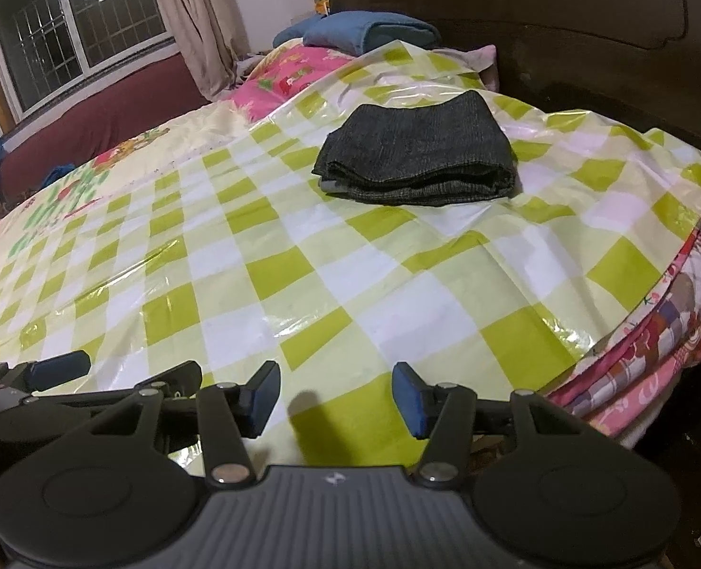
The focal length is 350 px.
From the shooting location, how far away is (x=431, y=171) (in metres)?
0.333

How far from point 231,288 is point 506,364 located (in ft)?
0.799

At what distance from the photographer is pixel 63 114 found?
1.515 meters

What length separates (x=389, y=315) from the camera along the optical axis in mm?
204

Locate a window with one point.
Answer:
(77, 28)

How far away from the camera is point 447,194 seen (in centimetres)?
34.6

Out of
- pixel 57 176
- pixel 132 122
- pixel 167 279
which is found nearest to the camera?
pixel 167 279

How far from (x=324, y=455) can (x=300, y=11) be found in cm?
248.2

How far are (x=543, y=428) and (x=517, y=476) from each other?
0.028m

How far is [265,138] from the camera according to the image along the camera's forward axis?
0.632 metres

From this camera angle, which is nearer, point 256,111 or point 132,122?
point 256,111

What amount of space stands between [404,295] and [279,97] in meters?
0.739

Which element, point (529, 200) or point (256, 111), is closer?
point (529, 200)

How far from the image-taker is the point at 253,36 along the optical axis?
184.6 cm

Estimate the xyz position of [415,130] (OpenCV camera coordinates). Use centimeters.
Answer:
(8.4, -19.7, 41.6)

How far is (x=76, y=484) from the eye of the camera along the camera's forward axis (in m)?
0.040

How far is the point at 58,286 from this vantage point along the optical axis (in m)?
0.397

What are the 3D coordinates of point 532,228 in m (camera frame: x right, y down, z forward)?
(0.140, -0.043, 0.241)
